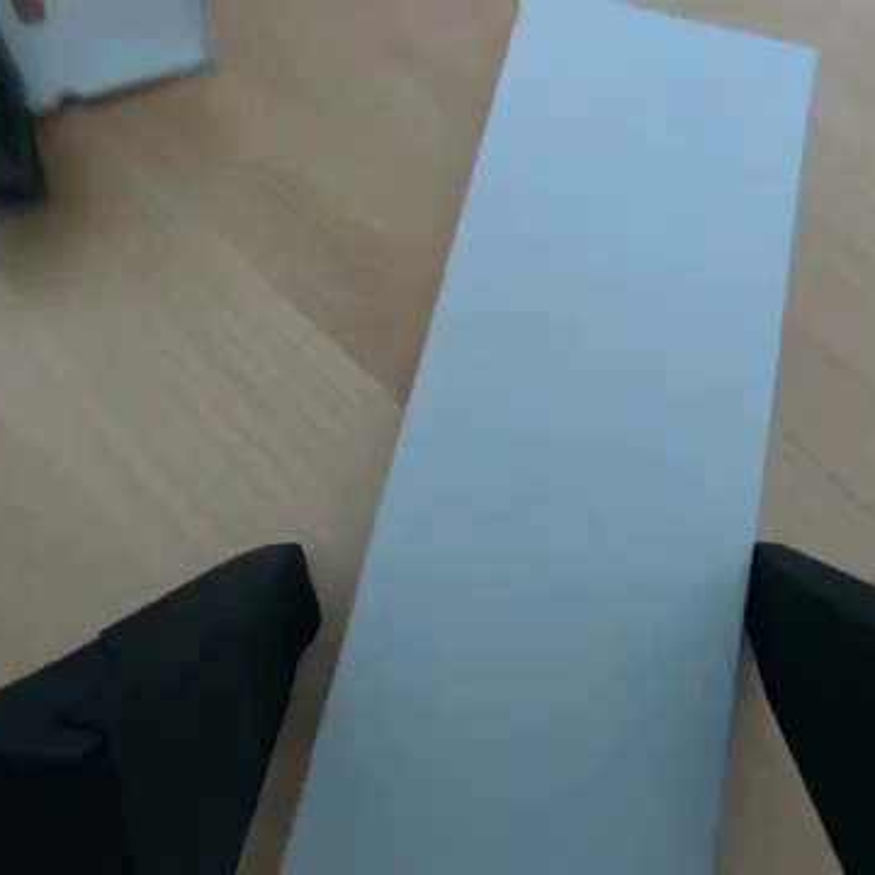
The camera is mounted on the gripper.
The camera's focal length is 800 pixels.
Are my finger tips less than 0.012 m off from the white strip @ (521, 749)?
No
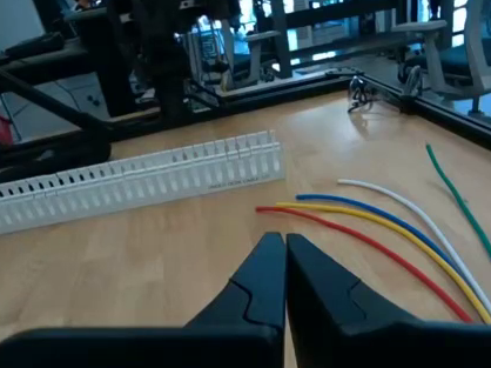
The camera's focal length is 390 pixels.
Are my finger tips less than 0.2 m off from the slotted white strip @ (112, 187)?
No
